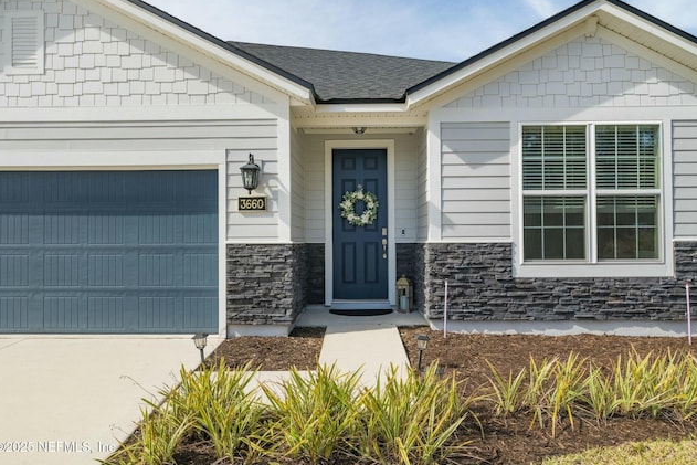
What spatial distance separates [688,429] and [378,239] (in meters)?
4.81

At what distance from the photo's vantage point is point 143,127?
5.71 meters

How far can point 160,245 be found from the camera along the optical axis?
5827mm

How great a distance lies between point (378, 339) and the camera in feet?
18.0

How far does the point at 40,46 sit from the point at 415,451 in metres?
6.28

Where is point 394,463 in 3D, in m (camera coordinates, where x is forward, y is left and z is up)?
(2.53, -0.26, -1.28)

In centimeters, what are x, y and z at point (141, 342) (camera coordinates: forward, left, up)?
(553, 251, -134)

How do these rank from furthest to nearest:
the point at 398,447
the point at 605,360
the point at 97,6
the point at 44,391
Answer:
1. the point at 97,6
2. the point at 605,360
3. the point at 44,391
4. the point at 398,447

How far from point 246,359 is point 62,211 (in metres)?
3.23

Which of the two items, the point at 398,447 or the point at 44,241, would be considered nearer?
the point at 398,447

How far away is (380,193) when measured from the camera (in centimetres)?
732

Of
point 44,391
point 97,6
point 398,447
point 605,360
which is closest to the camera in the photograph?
point 398,447

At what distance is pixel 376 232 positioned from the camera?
734cm

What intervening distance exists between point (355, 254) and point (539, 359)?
11.1 ft

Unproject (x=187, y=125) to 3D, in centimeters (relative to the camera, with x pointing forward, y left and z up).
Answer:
(571, 202, 135)

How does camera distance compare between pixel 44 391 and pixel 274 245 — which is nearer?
pixel 44 391

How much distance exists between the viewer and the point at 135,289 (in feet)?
19.2

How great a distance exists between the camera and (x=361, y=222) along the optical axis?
7.27 metres

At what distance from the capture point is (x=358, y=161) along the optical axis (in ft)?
24.3

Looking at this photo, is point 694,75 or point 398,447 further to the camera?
point 694,75

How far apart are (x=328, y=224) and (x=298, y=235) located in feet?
2.75

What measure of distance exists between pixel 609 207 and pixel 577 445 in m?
3.82

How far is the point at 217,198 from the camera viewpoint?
5.79m
